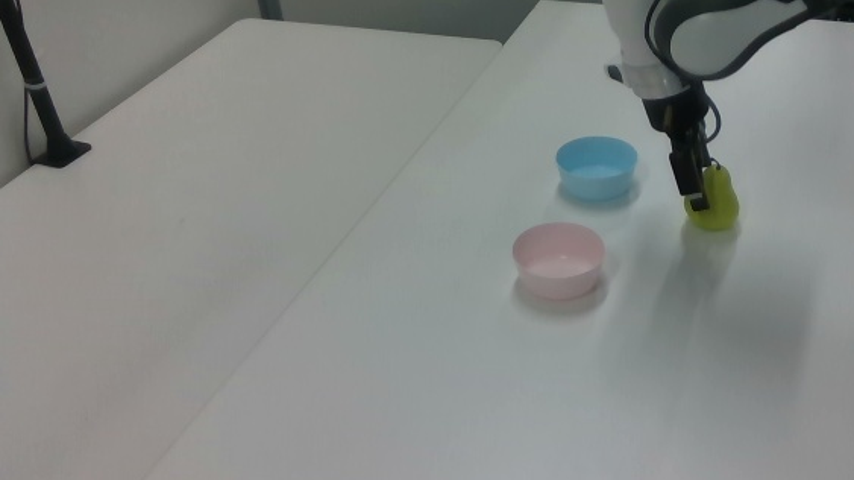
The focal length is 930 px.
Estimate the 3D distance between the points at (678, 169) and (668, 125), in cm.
5.5
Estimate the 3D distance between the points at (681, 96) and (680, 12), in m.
0.182
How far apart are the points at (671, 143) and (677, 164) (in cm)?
5.2
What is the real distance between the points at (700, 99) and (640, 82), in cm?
7.8
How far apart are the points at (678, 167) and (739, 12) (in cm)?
24.8
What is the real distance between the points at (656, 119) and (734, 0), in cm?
23.8
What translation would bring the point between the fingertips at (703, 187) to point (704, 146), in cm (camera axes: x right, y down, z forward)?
0.4, -5.5, 0.9
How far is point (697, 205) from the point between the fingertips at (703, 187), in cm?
5.9
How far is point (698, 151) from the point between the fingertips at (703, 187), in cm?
8.4
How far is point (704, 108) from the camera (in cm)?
111.3
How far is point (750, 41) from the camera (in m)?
0.917
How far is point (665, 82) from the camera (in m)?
1.069
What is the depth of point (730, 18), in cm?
90.5
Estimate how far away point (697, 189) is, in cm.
112.1
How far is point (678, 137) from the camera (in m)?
1.121
